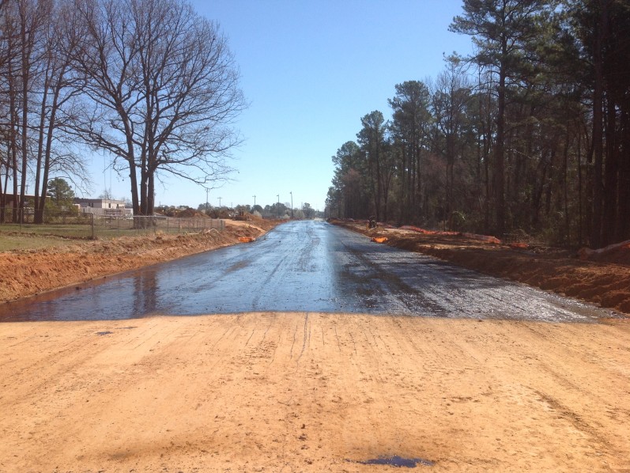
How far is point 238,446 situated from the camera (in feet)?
14.0

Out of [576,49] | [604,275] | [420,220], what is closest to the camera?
[604,275]

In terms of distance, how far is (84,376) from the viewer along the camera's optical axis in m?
6.05

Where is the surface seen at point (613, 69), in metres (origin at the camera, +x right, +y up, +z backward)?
(12.14, 6.81, -20.93)

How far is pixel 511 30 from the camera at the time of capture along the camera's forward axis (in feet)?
95.0

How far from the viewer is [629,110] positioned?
70.1ft

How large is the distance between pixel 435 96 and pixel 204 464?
51658mm

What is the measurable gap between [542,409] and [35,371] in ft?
18.9

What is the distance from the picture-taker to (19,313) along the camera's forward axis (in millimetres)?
10294

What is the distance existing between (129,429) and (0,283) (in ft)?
32.5

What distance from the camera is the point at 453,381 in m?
5.84

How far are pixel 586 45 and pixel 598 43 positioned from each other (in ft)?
4.80

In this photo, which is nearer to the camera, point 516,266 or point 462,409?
point 462,409

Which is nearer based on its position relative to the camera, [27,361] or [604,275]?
[27,361]

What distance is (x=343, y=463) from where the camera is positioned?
402 cm

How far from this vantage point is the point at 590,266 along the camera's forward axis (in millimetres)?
15087

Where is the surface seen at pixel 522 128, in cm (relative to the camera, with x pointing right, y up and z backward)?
(1564, 815, -3880)

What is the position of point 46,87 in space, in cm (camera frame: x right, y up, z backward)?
(-1719, 953, -3289)

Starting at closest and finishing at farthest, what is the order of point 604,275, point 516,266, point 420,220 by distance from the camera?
point 604,275, point 516,266, point 420,220

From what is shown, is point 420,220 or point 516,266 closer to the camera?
point 516,266

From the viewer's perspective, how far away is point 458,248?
77.2 feet

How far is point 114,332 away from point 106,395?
10.2 feet

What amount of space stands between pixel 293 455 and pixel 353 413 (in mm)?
988
